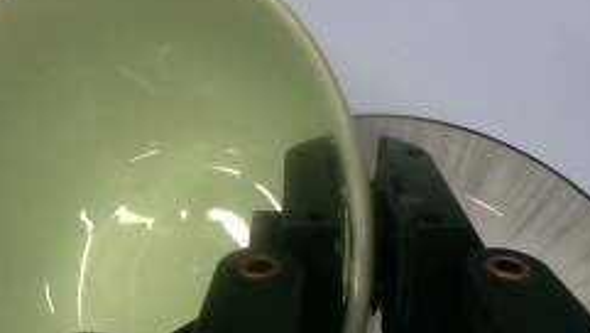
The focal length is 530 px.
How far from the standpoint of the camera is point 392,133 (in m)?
0.187

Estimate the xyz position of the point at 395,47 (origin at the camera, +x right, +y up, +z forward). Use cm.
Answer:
(4.6, 5.4, 24.0)

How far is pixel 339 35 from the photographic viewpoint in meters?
0.245

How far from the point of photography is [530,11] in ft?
0.797

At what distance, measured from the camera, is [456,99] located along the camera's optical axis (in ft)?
0.737

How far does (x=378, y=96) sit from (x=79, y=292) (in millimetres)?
139

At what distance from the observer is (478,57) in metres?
0.234

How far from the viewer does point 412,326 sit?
0.245 feet

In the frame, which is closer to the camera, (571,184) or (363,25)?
(571,184)

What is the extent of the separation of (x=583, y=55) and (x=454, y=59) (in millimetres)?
56

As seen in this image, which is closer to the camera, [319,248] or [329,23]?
[319,248]

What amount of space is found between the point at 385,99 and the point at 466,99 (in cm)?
3.4

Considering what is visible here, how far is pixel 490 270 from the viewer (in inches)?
2.76

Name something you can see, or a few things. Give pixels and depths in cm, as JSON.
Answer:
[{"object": "pale green bowl", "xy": [86, 206], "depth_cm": 16.5}, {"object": "grey-streaked plate", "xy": [539, 221], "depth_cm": 17.7}]

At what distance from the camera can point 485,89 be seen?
0.226 m

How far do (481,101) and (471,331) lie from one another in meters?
0.173

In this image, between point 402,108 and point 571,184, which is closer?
point 571,184

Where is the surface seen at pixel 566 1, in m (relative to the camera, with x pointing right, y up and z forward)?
(0.126, 0.077, 0.243)
